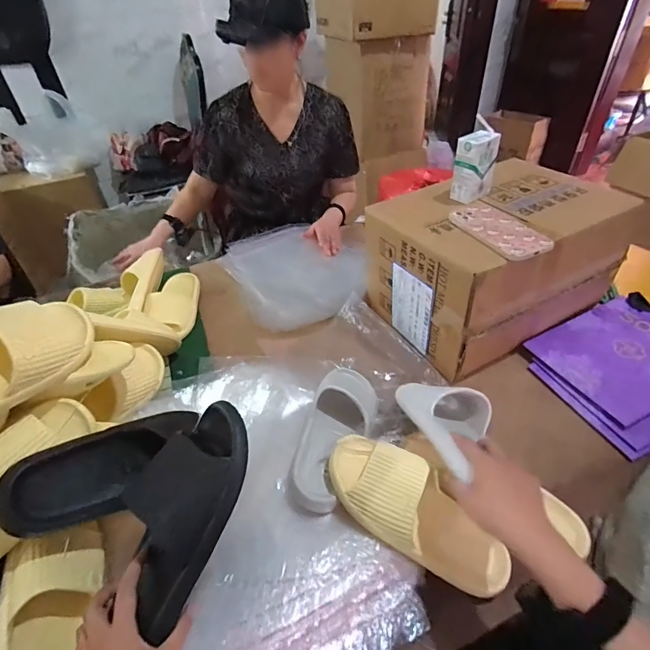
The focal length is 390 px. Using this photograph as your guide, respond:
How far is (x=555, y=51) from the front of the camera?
7.192ft

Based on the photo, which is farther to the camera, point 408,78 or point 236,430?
point 408,78

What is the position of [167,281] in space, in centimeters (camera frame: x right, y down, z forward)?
(-37.7, -10.4, 92.7)

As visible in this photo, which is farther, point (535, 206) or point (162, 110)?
point (162, 110)

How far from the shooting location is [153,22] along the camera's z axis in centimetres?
179.0

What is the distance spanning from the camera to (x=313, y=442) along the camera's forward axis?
0.56 m

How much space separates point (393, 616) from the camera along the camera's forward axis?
1.431 ft

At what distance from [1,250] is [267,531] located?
1.18 meters

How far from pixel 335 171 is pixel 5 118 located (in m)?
1.71

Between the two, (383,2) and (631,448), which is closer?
(631,448)

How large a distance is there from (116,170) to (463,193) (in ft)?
6.76

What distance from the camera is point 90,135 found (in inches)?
75.58

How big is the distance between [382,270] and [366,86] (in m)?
1.34

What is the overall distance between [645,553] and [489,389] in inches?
11.26

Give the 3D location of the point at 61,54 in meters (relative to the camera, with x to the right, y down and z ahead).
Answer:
(-1.200, -1.233, 1.769)

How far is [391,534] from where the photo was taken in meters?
0.47

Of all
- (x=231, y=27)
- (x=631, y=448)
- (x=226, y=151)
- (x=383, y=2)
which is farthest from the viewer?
(x=383, y=2)

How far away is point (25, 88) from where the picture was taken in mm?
1776

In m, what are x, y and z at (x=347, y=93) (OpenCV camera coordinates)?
(0.109, -1.100, 1.845)

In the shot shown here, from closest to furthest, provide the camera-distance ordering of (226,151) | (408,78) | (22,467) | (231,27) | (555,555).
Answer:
(555,555), (22,467), (231,27), (226,151), (408,78)

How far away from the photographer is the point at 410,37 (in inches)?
63.25

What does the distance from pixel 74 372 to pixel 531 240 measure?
64.3 centimetres

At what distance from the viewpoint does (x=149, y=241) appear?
3.777ft
